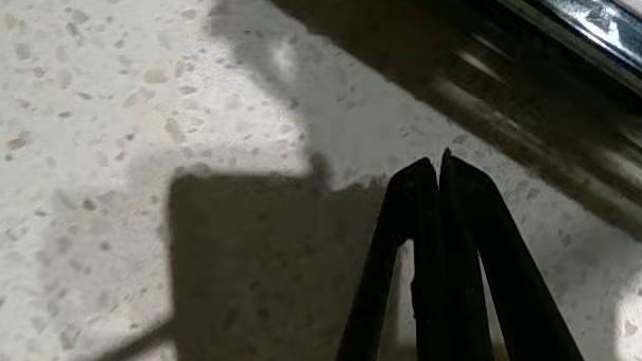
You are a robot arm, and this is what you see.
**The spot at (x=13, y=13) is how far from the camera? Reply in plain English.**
The distance between the lens and the spot at (x=13, y=13) is 185 millimetres.

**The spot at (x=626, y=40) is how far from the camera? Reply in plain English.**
The distance between the lens and the spot at (x=626, y=40) is 105 millimetres.

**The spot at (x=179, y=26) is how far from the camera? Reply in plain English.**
The distance between the lens and the spot at (x=179, y=26) is 181 millimetres.

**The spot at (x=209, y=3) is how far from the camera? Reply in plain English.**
The distance between the lens and the spot at (x=209, y=3) is 180 millimetres.

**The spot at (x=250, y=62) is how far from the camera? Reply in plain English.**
The distance between the lens and the spot at (x=250, y=62) is 180 millimetres.

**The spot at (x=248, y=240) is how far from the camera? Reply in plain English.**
The distance between the lens and the spot at (x=248, y=240) is 183 millimetres.

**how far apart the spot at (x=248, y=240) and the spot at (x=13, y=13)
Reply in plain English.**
Measured point to point, the spot at (x=248, y=240) and the spot at (x=13, y=13) are 83 millimetres apart.

